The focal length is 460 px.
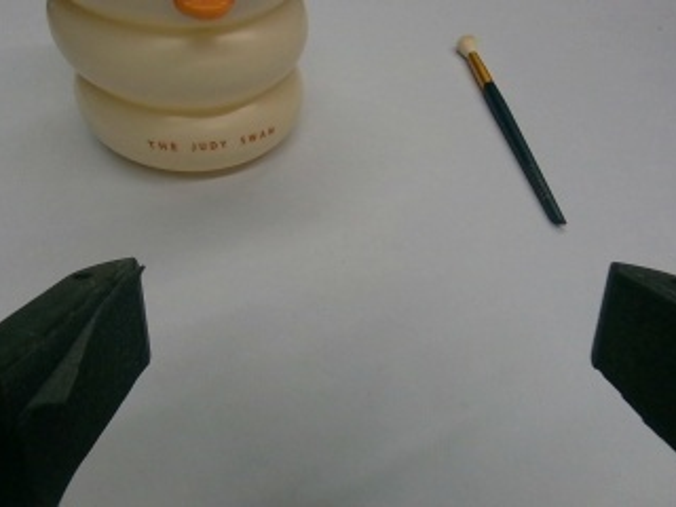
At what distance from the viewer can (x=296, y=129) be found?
23.5cm

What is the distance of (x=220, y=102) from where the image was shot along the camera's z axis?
17.7 centimetres

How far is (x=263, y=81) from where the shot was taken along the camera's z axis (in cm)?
18.1

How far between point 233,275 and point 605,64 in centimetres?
30.6

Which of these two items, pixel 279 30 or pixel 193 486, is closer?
pixel 193 486

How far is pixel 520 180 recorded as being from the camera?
0.231 m

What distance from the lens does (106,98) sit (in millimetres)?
177

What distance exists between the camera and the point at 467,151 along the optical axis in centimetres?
24.1

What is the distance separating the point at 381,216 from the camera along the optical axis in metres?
0.203

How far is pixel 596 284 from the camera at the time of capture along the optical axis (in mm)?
195

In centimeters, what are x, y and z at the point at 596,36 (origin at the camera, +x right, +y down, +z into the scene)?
(19.5, -16.4, 34.9)

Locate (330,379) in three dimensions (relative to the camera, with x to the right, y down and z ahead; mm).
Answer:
(-3, 42, 152)

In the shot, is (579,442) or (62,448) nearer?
(62,448)

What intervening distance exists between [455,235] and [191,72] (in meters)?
0.124

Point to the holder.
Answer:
(191, 89)

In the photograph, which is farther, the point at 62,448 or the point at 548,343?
the point at 548,343

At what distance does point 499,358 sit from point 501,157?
11.9 centimetres

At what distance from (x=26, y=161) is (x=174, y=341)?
116 mm
